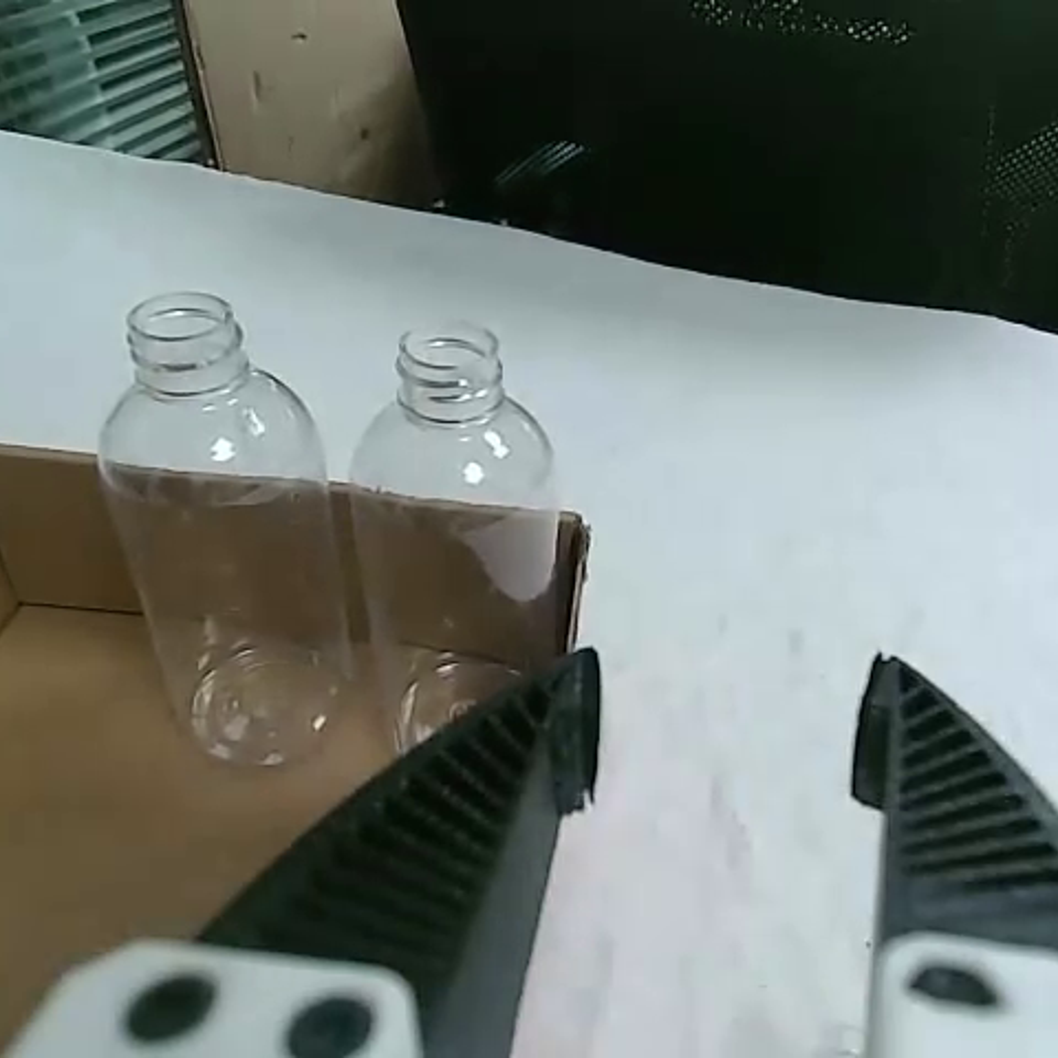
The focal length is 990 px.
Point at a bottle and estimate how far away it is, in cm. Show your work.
Pixel: (210, 450)
Edges: (127, 559), (327, 495)
Span in the image = √((327 − 127)² + (559 − 495)²) = 210 px
Real span ≈ 4.2 cm
Distance = focal length × real span / span in the image = 990 × 4.2 / 210 = 19.8 cm
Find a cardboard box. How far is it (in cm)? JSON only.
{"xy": [93, 832], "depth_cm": 22.1}
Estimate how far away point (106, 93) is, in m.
0.92
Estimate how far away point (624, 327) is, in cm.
41.1
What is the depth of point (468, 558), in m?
0.20
